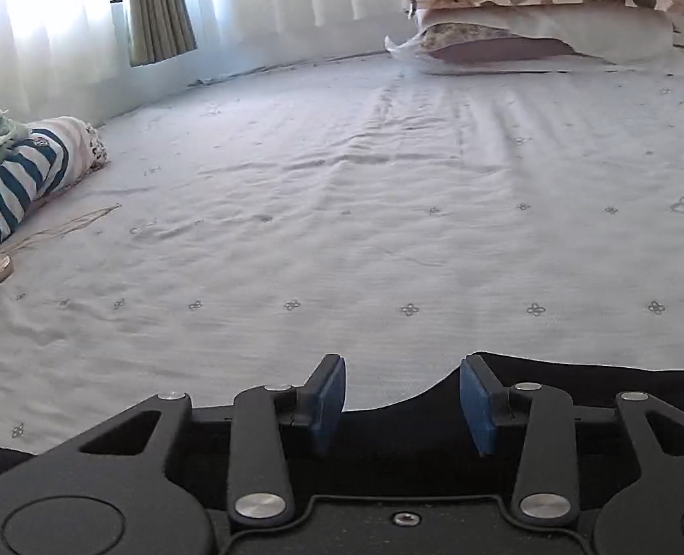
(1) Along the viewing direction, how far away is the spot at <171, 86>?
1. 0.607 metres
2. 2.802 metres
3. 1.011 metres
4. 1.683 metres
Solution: 4
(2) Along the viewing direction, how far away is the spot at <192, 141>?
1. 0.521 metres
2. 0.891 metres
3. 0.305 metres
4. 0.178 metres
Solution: 2
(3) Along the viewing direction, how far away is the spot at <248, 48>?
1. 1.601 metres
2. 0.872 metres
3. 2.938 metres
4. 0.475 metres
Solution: 1
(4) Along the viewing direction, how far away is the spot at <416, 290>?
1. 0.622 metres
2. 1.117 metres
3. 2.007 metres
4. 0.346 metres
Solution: 4
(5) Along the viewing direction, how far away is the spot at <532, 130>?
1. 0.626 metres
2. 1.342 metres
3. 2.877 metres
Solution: 1
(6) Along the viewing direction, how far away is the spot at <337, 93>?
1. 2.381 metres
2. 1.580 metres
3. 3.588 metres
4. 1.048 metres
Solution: 4
